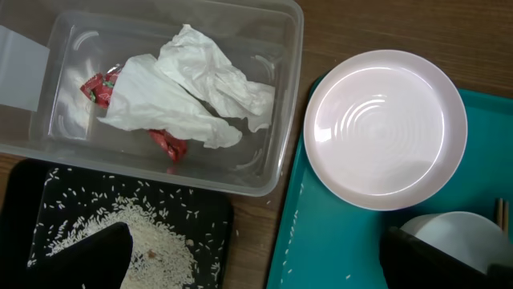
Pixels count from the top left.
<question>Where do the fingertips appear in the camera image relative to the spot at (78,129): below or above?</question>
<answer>below</answer>
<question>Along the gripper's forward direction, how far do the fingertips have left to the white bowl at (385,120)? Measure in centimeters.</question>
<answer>23.3 centimeters</answer>
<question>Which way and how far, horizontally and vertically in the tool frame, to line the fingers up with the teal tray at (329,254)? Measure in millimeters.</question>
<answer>right by 89 millimeters / down by 190 millimeters</answer>
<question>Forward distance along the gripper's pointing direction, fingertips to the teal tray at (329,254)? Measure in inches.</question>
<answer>6.3 inches</answer>
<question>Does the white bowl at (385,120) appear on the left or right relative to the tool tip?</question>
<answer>right</answer>
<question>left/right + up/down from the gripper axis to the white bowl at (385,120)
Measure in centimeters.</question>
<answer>right by 16.0 centimeters / down by 4.2 centimeters</answer>
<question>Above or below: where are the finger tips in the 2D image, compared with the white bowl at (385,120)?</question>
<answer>below</answer>
